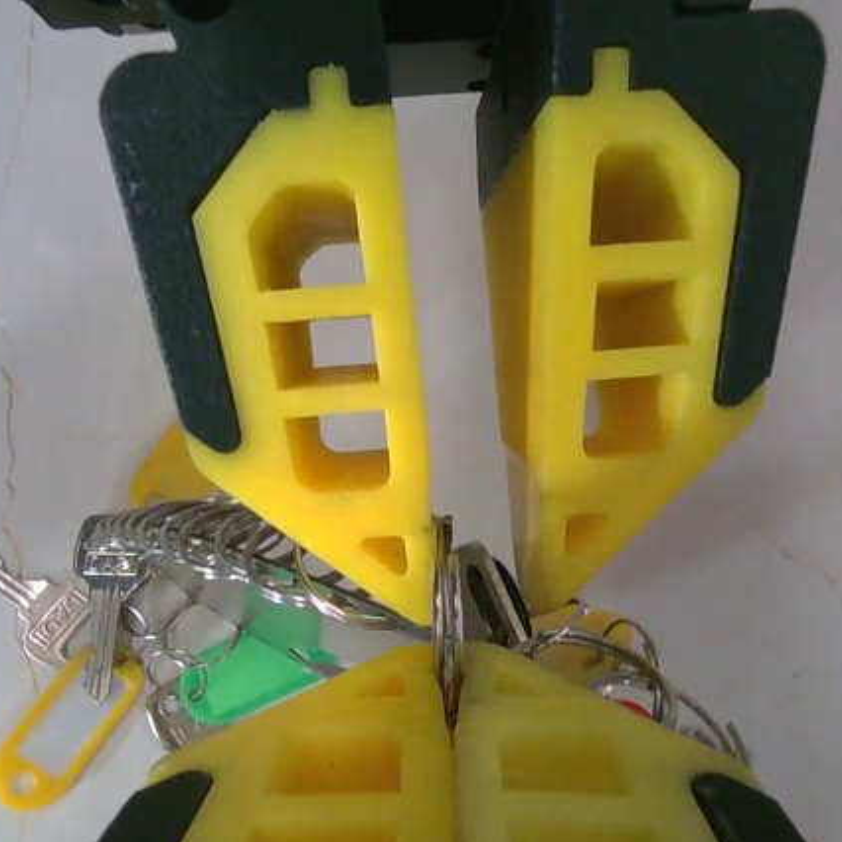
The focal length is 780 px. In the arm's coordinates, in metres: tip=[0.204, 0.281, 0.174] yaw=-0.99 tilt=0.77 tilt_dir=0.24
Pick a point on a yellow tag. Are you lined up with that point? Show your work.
Yellow tag: pixel (60, 746)
Going straight down, the gripper lands at: (289, 638)
Error right in the image ≈ -0.062 m
Error up in the image ≈ -0.030 m
Image right, in the arm's axes = (cos(yaw), sin(yaw)) = (cos(-0.99), sin(-0.99)) = (0.549, -0.836)
Image up, in the arm's axes = (-sin(yaw), cos(yaw)) = (0.836, 0.549)
Move = error right · image right + error up · image up = -0.062 · (0.549, -0.836) + (-0.030) · (0.836, 0.549) = (-0.059, 0.035) m
New position = tip + move = (0.204, 0.281) + (-0.059, 0.035) = (0.145, 0.316) m
Length of the move = √((-0.059)² + 0.035²) = 0.069 m
Lined up (within 0.02 m)? 0.069 ≥ 0.02, so no
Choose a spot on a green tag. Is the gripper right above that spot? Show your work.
Green tag: pixel (257, 676)
Going straight down, the gripper lands at: (289, 638)
Error right in the image ≈ -0.009 m
Error up in the image ≈ -0.011 m
Image right, in the arm's axes = (cos(yaw), sin(yaw)) = (cos(-0.99), sin(-0.99)) = (0.549, -0.836)
Image up, in the arm's axes = (-sin(yaw), cos(yaw)) = (0.836, 0.549)
Move = error right · image right + error up · image up = -0.009 · (0.549, -0.836) + (-0.011) · (0.836, 0.549) = (-0.014, 0.001) m
New position = tip + move = (0.204, 0.281) + (-0.014, 0.001) = (0.190, 0.282) m
Length of the move = √((-0.014)² + 0.001²) = 0.014 m
Lined up (within 0.02 m)? 0.014 < 0.02, so yes
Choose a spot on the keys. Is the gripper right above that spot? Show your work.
Keys: pixel (80, 605)
Going straight down, the gripper lands at: (289, 638)
Error right in the image ≈ -0.061 m
Error up in the image ≈ 0.009 m
Image right, in the arm's axes = (cos(yaw), sin(yaw)) = (cos(-0.99), sin(-0.99)) = (0.549, -0.836)
Image up, in the arm's axes = (-sin(yaw), cos(yaw)) = (0.836, 0.549)
Move = error right · image right + error up · image up = -0.061 · (0.549, -0.836) + 0.009 · (0.836, 0.549) = (-0.026, 0.056) m
New position = tip + move = (0.204, 0.281) + (-0.026, 0.056) = (0.178, 0.337) m
Length of the move = √((-0.026)² + 0.056²) = 0.062 m
Lined up (within 0.02 m)? 0.062 ≥ 0.02, so no
